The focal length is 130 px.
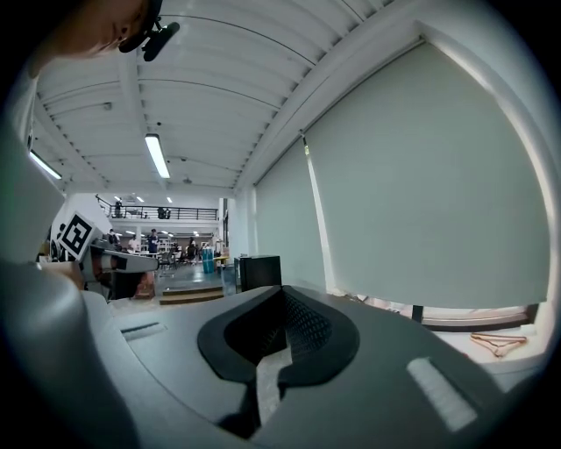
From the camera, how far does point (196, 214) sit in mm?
4984

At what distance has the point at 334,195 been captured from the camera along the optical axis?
47.78 inches

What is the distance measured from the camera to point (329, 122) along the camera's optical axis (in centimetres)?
120.3

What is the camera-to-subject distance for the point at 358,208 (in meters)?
1.00

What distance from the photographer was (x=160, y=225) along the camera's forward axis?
4322 mm

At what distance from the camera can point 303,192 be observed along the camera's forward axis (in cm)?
158.4

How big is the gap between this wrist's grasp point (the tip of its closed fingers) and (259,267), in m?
1.12

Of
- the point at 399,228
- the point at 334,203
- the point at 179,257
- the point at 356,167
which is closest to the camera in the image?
the point at 399,228

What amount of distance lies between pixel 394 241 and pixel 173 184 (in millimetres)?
4408

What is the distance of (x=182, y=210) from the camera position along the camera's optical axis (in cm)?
482.4

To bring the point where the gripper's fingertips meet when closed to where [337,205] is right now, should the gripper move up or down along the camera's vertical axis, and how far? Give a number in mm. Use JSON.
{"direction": "up", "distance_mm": 200}

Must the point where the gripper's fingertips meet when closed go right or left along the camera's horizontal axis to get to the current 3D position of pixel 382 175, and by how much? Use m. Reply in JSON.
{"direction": "right", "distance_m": 0.745}

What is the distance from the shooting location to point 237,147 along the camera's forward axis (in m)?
2.18

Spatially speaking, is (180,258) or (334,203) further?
(180,258)

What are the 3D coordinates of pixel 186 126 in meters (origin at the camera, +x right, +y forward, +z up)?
(-1.433, 1.459, 1.410)

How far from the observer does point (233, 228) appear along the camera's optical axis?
12.786 ft

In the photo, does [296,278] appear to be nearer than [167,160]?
Yes

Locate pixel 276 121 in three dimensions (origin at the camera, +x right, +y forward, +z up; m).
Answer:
(-0.084, 1.594, 1.397)

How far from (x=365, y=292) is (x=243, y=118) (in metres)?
2.50

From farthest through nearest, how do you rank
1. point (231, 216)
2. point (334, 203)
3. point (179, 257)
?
point (179, 257) → point (231, 216) → point (334, 203)

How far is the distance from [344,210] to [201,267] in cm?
558.2

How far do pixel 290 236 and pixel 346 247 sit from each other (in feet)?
2.74

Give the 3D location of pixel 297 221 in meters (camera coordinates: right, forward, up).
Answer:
(0.192, 1.681, 0.000)

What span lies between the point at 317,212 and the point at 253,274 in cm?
89.7

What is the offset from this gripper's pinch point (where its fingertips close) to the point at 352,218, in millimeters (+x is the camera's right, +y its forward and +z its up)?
(605, 945, 75)

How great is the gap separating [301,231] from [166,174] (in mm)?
2651

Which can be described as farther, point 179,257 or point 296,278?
point 179,257
